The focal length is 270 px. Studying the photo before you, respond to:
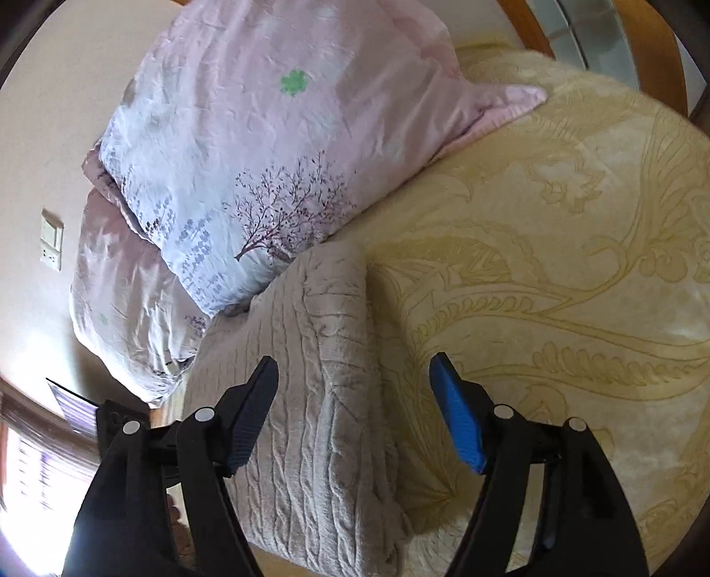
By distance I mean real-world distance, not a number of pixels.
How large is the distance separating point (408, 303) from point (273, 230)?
0.14 meters

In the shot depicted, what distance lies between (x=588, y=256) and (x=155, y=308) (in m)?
0.54

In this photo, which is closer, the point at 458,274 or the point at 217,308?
the point at 458,274

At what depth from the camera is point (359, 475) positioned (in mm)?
100

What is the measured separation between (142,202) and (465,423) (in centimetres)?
40.0

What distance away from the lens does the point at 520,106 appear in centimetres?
16.8

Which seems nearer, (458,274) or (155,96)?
(458,274)

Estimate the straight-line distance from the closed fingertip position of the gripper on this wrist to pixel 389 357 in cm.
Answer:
4.5

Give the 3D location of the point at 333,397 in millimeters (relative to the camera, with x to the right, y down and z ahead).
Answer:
(-10, 52, 124)

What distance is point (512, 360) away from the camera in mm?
115

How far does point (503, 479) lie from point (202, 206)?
0.30m

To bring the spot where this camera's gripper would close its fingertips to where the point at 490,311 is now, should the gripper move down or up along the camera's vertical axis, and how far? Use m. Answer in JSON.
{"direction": "up", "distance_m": 0.024}

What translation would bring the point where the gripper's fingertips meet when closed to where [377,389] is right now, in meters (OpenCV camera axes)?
(0.011, 0.018, 0.012)

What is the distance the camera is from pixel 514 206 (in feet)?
0.49

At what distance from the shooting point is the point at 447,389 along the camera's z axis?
0.09m

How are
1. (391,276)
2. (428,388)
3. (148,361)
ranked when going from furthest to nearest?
(148,361)
(391,276)
(428,388)

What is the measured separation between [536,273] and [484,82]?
23.0cm

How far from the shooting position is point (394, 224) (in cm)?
21.9

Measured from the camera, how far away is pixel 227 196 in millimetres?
226

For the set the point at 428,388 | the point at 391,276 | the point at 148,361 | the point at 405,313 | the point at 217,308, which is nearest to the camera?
the point at 428,388

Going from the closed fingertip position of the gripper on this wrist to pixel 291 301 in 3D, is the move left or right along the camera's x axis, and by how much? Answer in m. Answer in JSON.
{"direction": "left", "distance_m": 0.047}

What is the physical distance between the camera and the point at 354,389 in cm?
12.5

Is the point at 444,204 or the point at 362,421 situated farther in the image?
the point at 444,204

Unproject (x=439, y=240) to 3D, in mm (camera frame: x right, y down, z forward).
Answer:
(58, -33, 181)

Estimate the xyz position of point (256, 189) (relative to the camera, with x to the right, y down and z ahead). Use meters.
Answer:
(-0.086, -0.088, 0.219)

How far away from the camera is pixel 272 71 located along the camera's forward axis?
0.16 meters

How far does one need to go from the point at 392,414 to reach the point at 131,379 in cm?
63.1
